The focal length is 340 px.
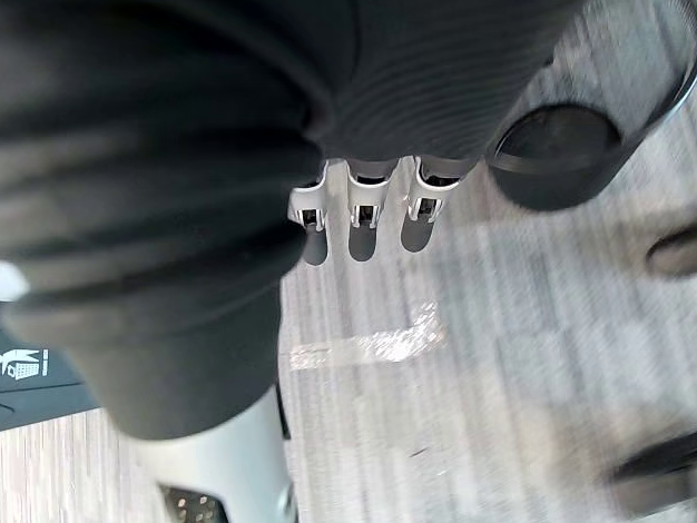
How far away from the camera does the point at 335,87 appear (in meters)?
0.061

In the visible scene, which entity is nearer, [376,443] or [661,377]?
[661,377]

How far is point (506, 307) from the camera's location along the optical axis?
1.867ft

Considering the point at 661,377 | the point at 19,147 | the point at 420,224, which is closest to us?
the point at 19,147

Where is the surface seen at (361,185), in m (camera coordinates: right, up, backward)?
(0.005, 0.031, -0.138)

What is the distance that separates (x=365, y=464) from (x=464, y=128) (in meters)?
0.732

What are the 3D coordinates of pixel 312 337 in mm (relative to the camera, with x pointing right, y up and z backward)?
(-84, -175, -764)

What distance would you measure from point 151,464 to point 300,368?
2.450 ft

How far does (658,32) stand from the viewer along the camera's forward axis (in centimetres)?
50.7

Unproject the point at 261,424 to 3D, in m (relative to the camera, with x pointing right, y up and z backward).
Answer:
(-0.018, -0.034, -0.068)

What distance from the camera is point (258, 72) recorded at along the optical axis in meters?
0.049

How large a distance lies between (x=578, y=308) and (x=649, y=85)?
1.134 ft

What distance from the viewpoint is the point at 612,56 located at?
0.535m

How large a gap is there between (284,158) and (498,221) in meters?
0.597

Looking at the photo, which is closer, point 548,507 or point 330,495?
point 548,507

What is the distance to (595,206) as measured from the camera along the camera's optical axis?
1.720 ft

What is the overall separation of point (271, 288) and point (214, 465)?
3.5cm

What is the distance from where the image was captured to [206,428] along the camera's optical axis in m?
0.059

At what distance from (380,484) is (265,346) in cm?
72.3

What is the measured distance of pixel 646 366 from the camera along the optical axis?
46.9 centimetres

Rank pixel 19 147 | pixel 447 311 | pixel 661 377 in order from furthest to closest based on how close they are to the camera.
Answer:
1. pixel 447 311
2. pixel 661 377
3. pixel 19 147

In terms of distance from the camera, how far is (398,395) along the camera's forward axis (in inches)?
25.49

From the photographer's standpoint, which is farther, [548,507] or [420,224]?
[548,507]
